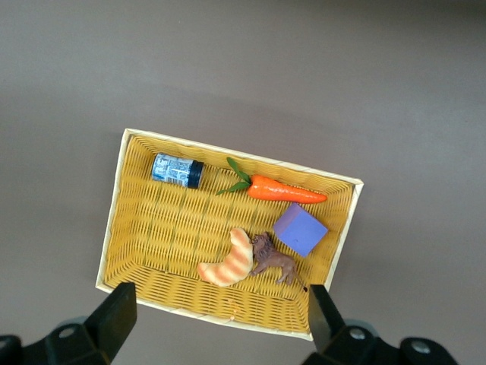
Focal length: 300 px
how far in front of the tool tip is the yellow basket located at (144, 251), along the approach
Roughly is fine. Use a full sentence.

The forward offset of the yellow basket located at (144, 251) from the gripper's fingertips along the gripper's axis is 373 millimetres.

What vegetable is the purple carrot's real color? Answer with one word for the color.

Orange

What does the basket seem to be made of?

The basket seems to be made of woven wicker.

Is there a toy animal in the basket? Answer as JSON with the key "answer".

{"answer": "yes"}

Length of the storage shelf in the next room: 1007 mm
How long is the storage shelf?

The storage shelf is 1007 mm long.

